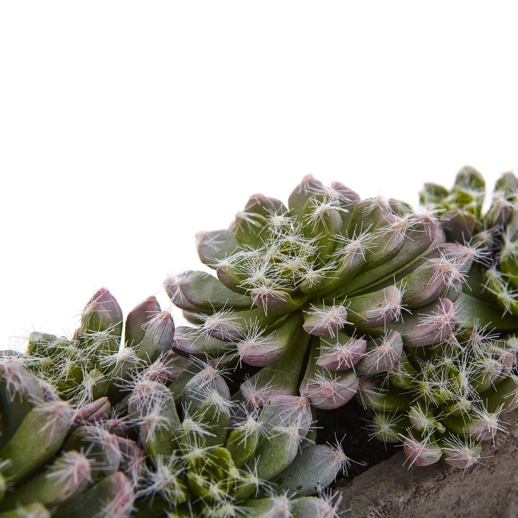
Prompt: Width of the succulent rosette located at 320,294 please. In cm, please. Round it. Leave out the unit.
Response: 8

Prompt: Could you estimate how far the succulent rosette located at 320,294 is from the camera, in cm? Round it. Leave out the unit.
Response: 18

